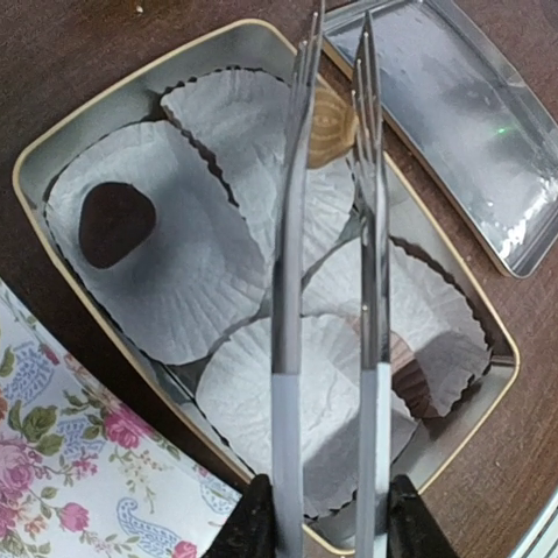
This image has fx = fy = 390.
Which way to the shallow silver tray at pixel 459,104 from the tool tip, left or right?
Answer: Right
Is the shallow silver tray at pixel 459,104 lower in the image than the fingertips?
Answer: No
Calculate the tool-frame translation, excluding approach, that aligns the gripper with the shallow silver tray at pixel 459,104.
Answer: Right 81 mm, then up 103 mm
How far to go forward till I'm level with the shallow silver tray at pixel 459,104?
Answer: 187 mm
